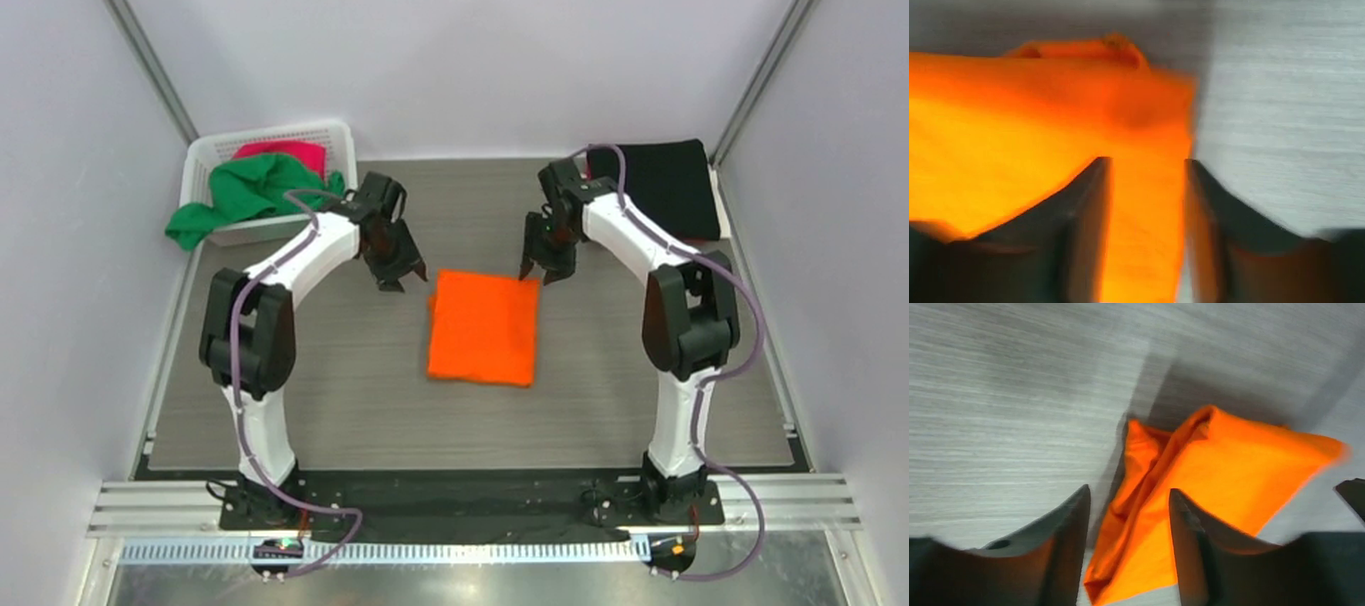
In the direction the gripper is pointing, how far off is the orange t-shirt at (998, 138) in cm? No need to be exact.
Answer: 4 cm.
can u tell if the orange t-shirt at (998, 138) is left or right of gripper
a: right b: left
Answer: b
